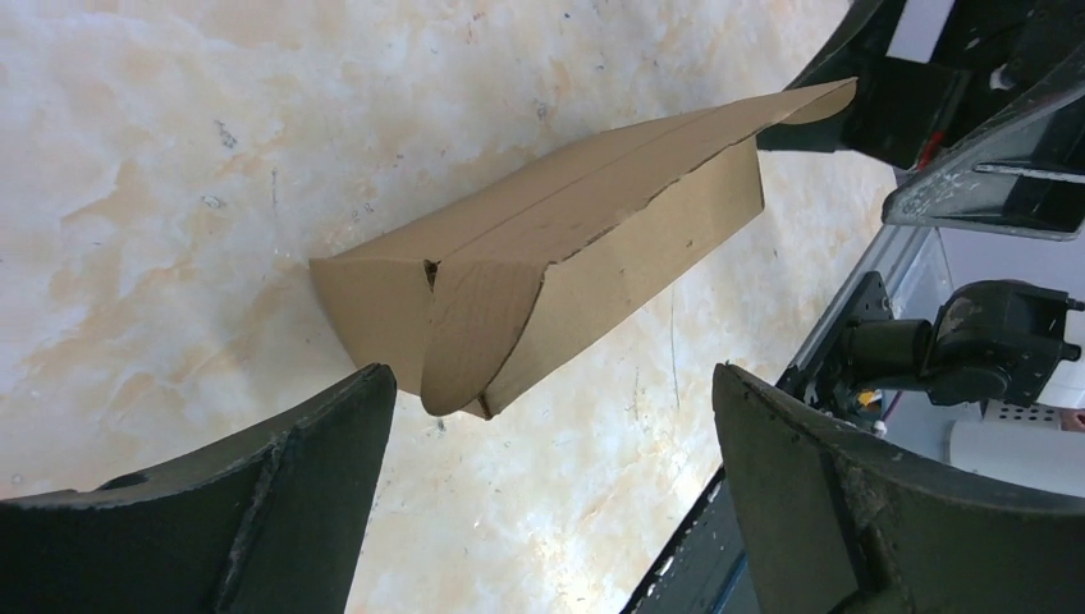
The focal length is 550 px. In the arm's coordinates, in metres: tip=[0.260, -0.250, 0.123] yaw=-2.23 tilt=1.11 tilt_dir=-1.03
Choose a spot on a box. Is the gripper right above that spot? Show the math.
Box: at (484, 293)
Spot straight below the gripper: (514, 378)
Error right in the image ≈ -0.028 m
Error up in the image ≈ 0.019 m
Image right, in the arm's axes = (cos(yaw), sin(yaw)) = (cos(-2.23), sin(-2.23)) = (-0.612, -0.790)
Image up, in the arm's axes = (-sin(yaw), cos(yaw)) = (0.790, -0.612)
Move = error right * image right + error up * image up = -0.028 * (-0.612, -0.790) + 0.019 * (0.790, -0.612) = (0.032, 0.010) m
New position = tip + move = (0.260, -0.250) + (0.032, 0.010) = (0.292, -0.240) m
Distance to move = sqrt(0.032^2 + 0.010^2) = 0.034 m
Lined up (within 0.02 m)? 0.034 >= 0.02, so no
